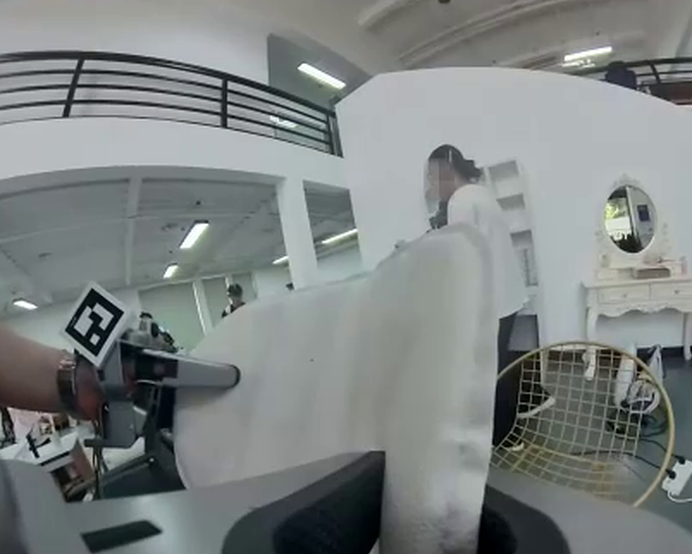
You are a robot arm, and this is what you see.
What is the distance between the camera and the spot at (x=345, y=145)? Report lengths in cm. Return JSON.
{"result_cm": 353}
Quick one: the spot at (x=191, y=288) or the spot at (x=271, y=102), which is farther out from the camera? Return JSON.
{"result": "spot at (x=191, y=288)"}
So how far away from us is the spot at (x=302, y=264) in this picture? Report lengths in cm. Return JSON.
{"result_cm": 290}
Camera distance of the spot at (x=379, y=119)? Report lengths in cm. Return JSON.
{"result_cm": 304}
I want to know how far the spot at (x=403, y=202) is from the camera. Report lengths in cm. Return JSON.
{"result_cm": 287}
